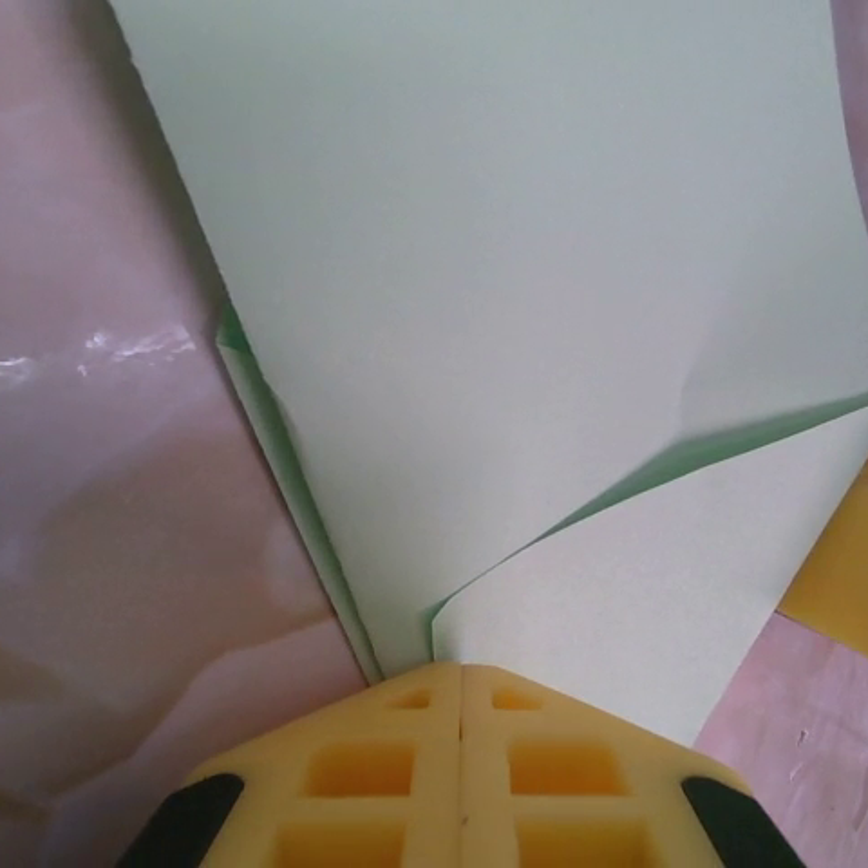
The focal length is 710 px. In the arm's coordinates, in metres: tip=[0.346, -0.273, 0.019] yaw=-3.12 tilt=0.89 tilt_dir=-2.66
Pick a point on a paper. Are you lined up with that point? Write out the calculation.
Paper: pixel (543, 252)
Going straight down, the gripper lands at: (435, 688)
Gap right in the image ≈ 0.012 m
Gap up in the image ≈ 0.059 m
Image right, in the arm's axes = (cos(yaw), sin(yaw)) = (cos(-3.12), sin(-3.12)) = (-1.000, -0.022)
Image up, in the arm's axes = (-sin(yaw), cos(yaw)) = (0.022, -1.000)
Move = gap right × image right + gap up × image up = 0.012 × (-1.000, -0.022) + 0.059 × (0.022, -1.000) = (-0.011, -0.059) m
Target = tip + move = (0.346, -0.273) + (-0.011, -0.059) = (0.335, -0.332) m
Length of the move = √((-0.011)² + (-0.059)²) = 0.060 m
Lined up (within 0.02 m)? 0.060 ≥ 0.02, so no
